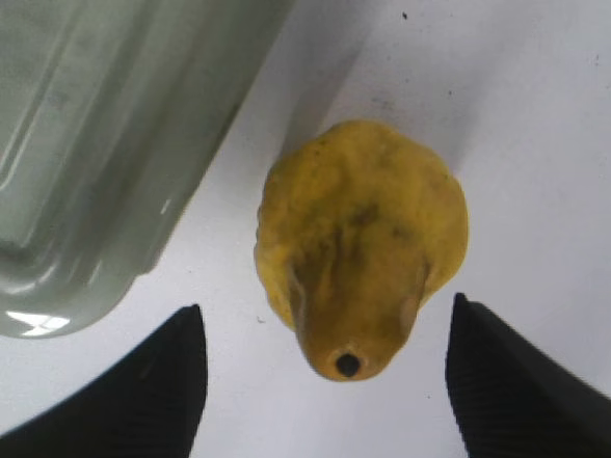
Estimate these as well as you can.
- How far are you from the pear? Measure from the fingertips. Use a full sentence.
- The separation between the fingertips and the pear measures 2.7 centimeters.
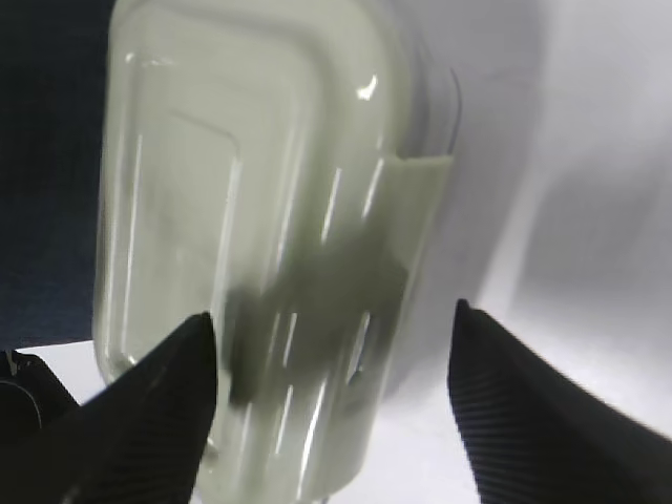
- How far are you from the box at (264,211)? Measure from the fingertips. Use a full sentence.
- The separation between the fingertips and the box at (264,211) measures 3.4 centimeters.
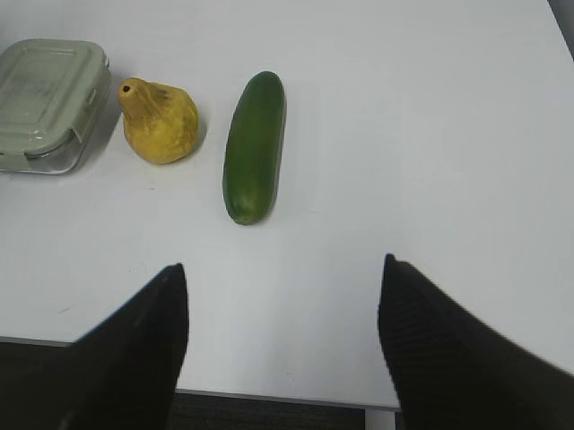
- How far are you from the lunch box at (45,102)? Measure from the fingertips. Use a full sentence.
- The separation between the fingertips and the lunch box measures 35.2 centimeters.
